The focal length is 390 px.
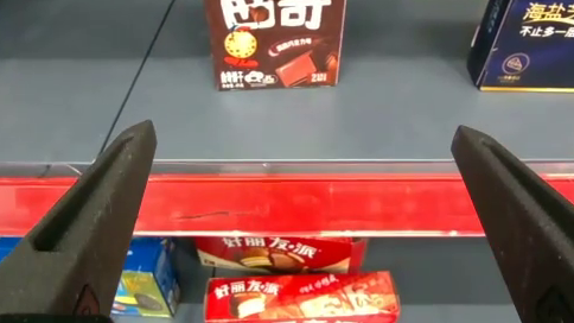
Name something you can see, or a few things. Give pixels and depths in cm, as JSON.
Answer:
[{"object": "brown cookie box", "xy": [275, 6], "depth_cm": 24.7}]

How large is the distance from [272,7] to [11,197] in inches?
7.97

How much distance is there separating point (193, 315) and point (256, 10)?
0.481 m

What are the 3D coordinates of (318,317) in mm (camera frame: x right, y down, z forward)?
(39, 193, 487)

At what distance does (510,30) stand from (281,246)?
415 mm

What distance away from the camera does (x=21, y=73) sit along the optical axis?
312 millimetres

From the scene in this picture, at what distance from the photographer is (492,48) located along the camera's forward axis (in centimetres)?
26.4

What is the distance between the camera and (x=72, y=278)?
0.235 ft

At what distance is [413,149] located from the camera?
245mm

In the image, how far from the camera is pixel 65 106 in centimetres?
28.1

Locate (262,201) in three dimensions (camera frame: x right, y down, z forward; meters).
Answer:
(-0.015, 0.024, 0.239)

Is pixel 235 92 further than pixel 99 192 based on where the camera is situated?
Yes

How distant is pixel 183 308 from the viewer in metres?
0.587

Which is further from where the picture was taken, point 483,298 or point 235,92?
point 483,298

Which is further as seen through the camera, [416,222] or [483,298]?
[483,298]

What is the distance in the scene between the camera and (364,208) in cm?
24.1

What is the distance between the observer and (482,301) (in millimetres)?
603

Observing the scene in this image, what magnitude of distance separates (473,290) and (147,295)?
0.488 m
